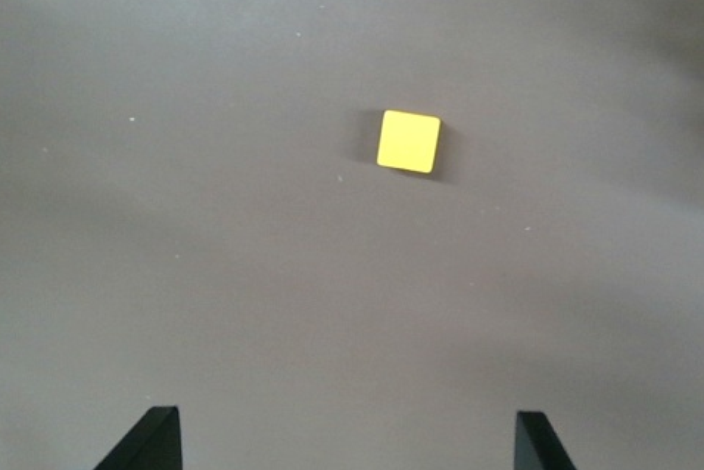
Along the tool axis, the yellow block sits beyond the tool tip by 0.364 metres.
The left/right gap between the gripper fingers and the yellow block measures 0.030 metres right.
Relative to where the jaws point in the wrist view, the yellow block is 0.093 metres up.
